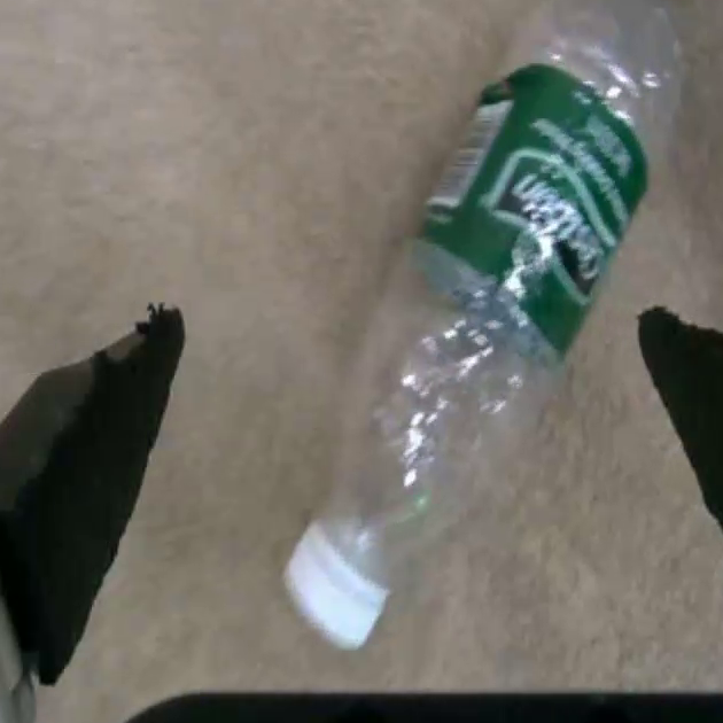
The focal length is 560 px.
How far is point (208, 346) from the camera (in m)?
0.209
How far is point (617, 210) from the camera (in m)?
0.175
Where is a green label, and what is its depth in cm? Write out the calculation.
Pixel: (541, 189)
Edges: (454, 159), (618, 241)
Size in pixels = sqrt((618 - 454)**2 + (241 - 159)**2) = 183 px
True size ~ 5.6 cm
Depth = focal length * true size / size in pixels = 560 * 5.6 / 183 = 17.1 cm
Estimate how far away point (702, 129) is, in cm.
23.3
